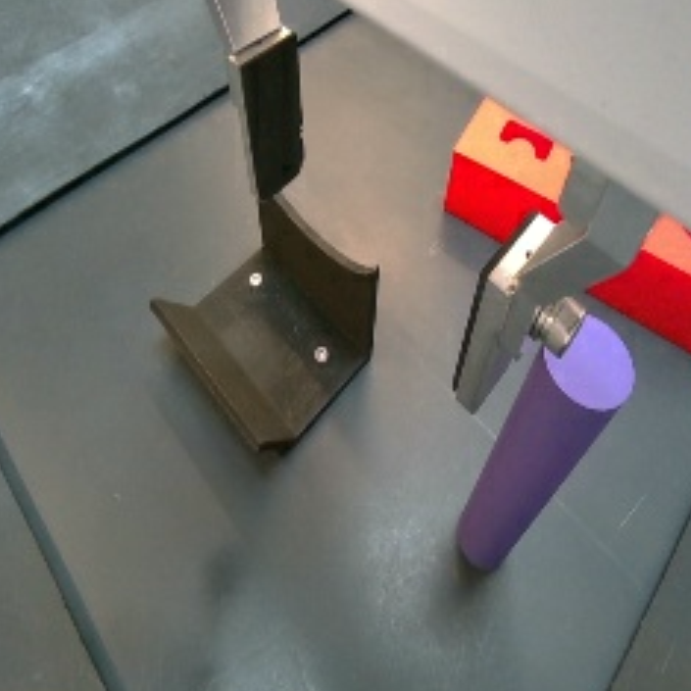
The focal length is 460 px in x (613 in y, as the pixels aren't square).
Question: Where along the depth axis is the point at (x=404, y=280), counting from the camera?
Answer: 38.0 cm

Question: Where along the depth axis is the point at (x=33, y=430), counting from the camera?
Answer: 31.6 cm

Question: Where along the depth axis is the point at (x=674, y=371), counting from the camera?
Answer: 34.5 cm

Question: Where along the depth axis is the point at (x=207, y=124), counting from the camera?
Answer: 46.8 cm

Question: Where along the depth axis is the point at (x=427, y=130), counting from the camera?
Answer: 46.8 cm

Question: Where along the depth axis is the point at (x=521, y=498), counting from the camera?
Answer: 21.2 cm

